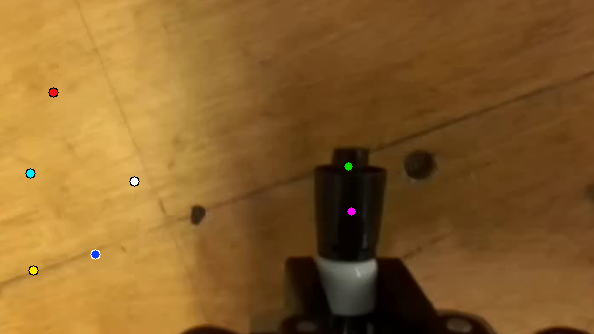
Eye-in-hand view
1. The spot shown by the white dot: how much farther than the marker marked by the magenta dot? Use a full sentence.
The additional distance from the camera to the spot shown by the white dot, beyond the marker marked by the magenta dot, is 4.6 cm.
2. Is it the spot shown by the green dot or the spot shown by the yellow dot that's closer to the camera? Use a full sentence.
Of the spot shown by the yellow dot and the spot shown by the green dot, the one nearer the lens is the spot shown by the green dot.
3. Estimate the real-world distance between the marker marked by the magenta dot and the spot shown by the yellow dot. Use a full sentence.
From the marker marked by the magenta dot to the spot shown by the yellow dot it is 12.0 cm.
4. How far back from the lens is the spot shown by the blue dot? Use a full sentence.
From the viewpoint of this photo, the spot shown by the blue dot is 20.5 cm away.
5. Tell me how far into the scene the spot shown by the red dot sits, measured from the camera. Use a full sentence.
The camera sees the spot shown by the red dot at a depth of 19.8 cm.
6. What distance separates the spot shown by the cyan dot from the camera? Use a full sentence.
Measured from the camera, the spot shown by the cyan dot is 20.2 cm away.
